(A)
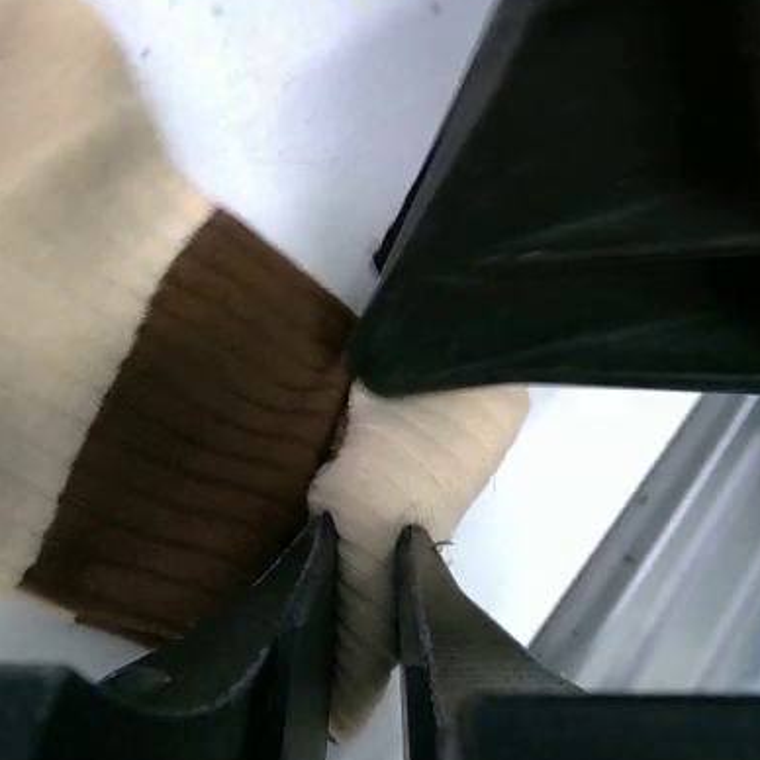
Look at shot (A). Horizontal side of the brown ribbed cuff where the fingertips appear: right
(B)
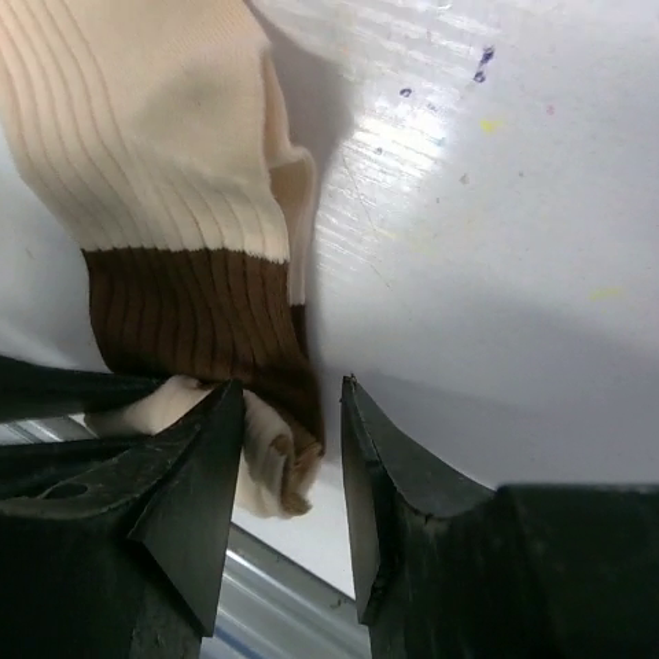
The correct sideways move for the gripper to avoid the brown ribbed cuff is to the right.
